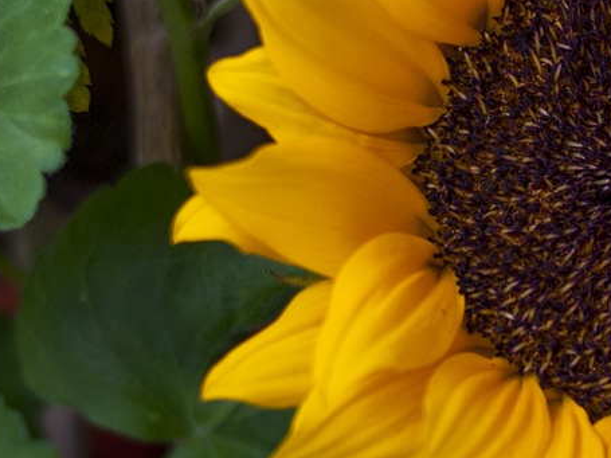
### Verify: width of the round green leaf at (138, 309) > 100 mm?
No.

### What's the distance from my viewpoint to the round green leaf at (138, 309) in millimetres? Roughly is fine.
About 399 mm.

